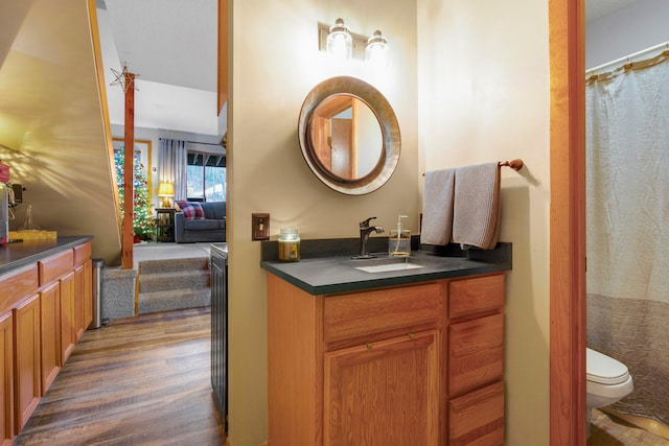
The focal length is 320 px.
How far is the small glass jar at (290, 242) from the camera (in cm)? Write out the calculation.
Endpoints: (289, 228), (289, 261)
Physical size ~ 15.1 cm
Apparent size = 261 - 228 = 33 px
Depth = focal length * physical size / apparent size = 320 * 15.1 / 33 = 146.4 cm
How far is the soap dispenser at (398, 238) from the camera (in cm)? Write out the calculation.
Endpoints: (399, 215), (399, 257)
Physical size ~ 21.8 cm
Apparent size = 257 - 215 = 42 px
Depth = focal length * physical size / apparent size = 320 * 21.8 / 42 = 166.1 cm
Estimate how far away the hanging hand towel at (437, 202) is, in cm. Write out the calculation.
Endpoints: (439, 169), (435, 245)
Physical size ~ 38.5 cm
Apparent size = sqrt((439 - 435)**2 + (245 - 169)**2) = 76 px
Depth = focal length * physical size / apparent size = 320 * 38.5 / 76 = 162.1 cm
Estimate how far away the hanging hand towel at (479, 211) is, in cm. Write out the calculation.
Endpoints: (480, 163), (476, 247)
Physical size ~ 37.7 cm
Apparent size = sqrt((480 - 476)**2 + (247 - 163)**2) = 84 px
Depth = focal length * physical size / apparent size = 320 * 37.7 / 84 = 143.6 cm
